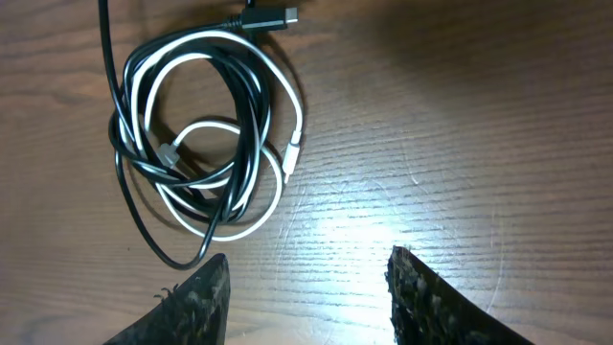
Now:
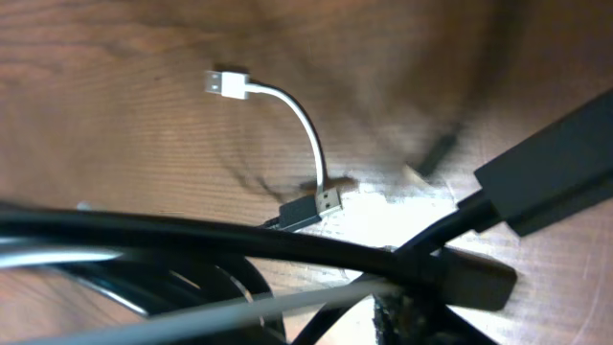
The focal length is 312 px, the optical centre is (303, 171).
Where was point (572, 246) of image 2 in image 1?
[478, 221]
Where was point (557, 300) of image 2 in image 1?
[476, 265]
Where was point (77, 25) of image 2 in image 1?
[19, 76]
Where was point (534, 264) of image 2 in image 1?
[455, 240]
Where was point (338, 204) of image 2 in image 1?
moved
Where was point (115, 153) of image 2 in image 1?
[73, 196]
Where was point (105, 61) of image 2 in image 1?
[55, 109]
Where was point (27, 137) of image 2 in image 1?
out of view
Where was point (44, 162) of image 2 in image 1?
out of view
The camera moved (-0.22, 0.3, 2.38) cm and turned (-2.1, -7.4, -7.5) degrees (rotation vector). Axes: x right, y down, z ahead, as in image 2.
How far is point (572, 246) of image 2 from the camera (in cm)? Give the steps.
Match in image 1: (478, 221)
Lens distortion: small
With the camera's turn undone = (478, 221) rotated by (2.1, 7.4, 7.5) degrees = (526, 240)
Parallax in x = 526 - 572 = -46 px
Pixels from centre = 526 - 303 = 223 px
Depth = (focal length × move right - pixels from centre × move ahead) / parallax = (312 × (-0.22) - 223 × 2.38) / (-46) = (-68.64 - 530.74) / (-46) = -599.38 / (-46) = 13.0 cm
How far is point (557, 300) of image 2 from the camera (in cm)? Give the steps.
Match in image 1: (476, 265)
Lens distortion: small
With the camera's turn undone = (476, 265) rotated by (2.1, 7.4, 7.5) degrees = (516, 286)
Parallax in x = 516 - 557 = -41 px
Pixels from centre = 516 - 303 = 213 px
Depth = (focal length × move right - pixels from centre × move ahead) / parallax = (312 × (-0.22) - 213 × 2.38) / (-41) = (-68.64 - 506.94) / (-41) = -575.58 / (-41) = 14.0 cm
